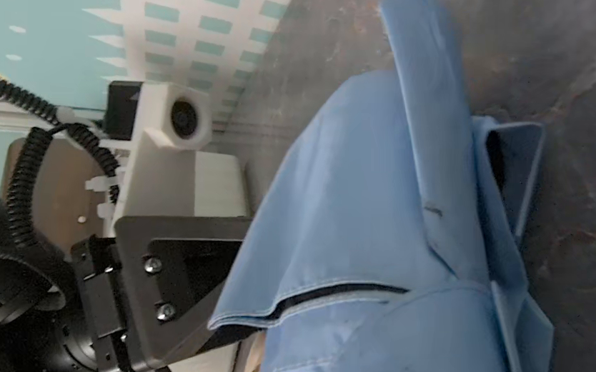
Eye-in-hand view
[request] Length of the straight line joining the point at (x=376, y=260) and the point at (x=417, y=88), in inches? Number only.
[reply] 1.7
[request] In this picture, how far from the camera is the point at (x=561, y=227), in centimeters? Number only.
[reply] 12.3
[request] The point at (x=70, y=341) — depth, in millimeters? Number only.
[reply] 314
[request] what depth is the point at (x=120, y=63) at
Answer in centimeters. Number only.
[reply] 70.6
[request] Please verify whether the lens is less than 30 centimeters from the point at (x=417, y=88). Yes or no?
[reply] yes
